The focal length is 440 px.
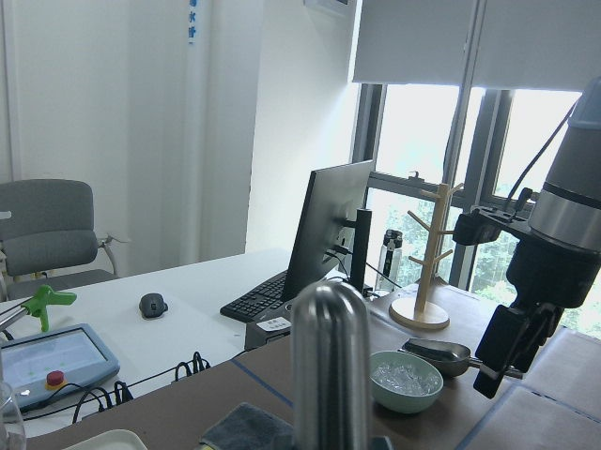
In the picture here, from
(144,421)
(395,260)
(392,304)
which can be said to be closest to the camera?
(144,421)

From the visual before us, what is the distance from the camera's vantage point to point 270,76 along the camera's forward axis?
219.4 centimetres

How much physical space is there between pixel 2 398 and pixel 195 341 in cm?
67.5

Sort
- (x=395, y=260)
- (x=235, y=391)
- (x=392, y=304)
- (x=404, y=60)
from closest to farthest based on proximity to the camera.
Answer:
(x=235, y=391) < (x=392, y=304) < (x=395, y=260) < (x=404, y=60)

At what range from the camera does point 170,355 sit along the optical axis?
980 mm

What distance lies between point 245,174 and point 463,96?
1.293 meters

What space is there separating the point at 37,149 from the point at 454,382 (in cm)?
203.1

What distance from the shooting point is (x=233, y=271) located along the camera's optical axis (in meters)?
1.517

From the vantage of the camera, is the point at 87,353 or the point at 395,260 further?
the point at 395,260

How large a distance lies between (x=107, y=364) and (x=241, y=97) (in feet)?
5.306

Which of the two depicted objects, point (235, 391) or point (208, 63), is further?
point (208, 63)

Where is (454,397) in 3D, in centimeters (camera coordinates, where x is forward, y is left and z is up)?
(78.4, -27.7, -30.7)

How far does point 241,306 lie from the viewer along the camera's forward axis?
1.228 m

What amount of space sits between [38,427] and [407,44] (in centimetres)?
238.1

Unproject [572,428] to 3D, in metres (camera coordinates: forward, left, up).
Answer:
(0.734, -0.459, -0.341)

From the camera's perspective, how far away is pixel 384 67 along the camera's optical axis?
2514 millimetres

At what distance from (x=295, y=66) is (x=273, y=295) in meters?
1.450

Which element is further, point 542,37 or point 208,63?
point 208,63

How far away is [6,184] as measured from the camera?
1.868 metres

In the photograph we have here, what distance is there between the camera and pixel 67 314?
1.093 m

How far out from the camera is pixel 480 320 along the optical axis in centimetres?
112.0

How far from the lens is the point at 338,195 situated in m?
1.114

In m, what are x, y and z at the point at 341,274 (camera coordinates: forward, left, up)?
(1.459, -0.135, -0.156)
